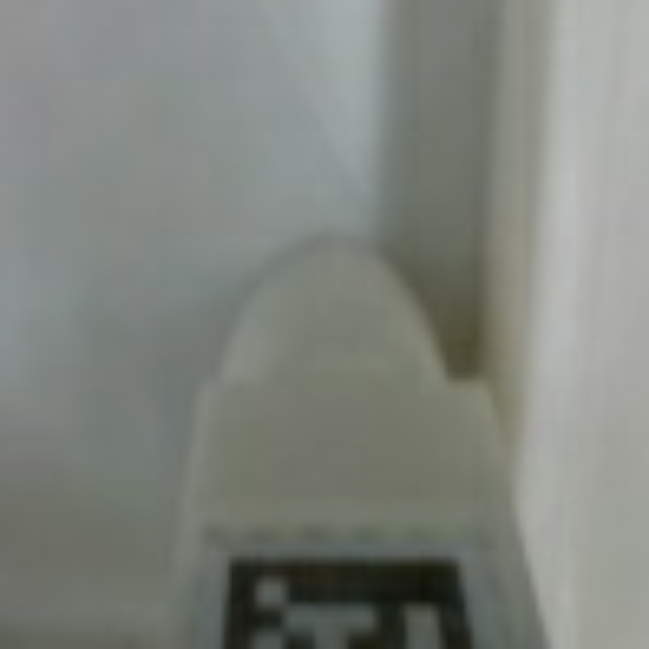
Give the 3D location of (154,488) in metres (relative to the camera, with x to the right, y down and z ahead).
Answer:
(-0.024, 0.013, 0.142)

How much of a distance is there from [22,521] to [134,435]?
0.017 m

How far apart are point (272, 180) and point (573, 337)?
0.137ft

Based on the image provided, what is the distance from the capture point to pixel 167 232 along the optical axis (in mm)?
136

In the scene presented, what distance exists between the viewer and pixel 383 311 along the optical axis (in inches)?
5.04

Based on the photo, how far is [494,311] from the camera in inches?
5.23

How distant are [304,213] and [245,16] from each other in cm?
1.6

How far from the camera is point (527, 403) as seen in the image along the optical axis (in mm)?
116

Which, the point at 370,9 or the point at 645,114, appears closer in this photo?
the point at 645,114

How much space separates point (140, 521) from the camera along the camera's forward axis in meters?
0.143

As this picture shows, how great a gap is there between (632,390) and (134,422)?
65 millimetres

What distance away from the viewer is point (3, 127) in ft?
0.436

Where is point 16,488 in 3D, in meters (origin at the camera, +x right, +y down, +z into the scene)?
(-0.043, 0.013, 0.141)

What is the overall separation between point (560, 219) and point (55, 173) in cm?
6.5

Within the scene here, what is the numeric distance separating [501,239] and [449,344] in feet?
0.046

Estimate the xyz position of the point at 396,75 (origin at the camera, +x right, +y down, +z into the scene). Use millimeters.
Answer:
(9, -18, 134)

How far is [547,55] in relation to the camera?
0.363ft

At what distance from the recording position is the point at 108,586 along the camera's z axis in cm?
14.5

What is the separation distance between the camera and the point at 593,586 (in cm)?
12.0
